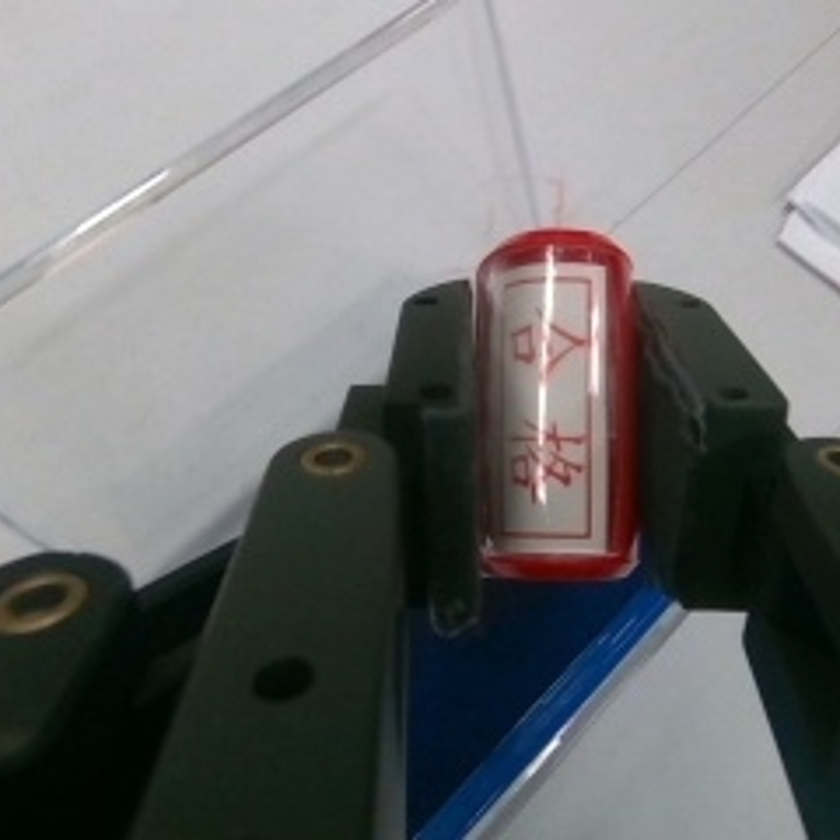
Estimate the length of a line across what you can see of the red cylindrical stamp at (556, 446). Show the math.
True size ≈ 4.8 cm
Edge pixels: (556, 229), (556, 579)
Size in pixels = 579 - 229 = 350 px
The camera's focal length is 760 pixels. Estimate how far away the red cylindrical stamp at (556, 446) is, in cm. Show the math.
Distance = focal length × true size / size in pixels = 760 × 4.8 / 350 = 10.4 cm
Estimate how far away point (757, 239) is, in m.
0.24
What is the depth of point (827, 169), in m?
0.25
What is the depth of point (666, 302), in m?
0.11
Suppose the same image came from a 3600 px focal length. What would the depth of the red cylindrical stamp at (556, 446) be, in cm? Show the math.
Distance = focal length × true size / size in pixels = 3600 × 4.8 / 350 = 49.4 cm
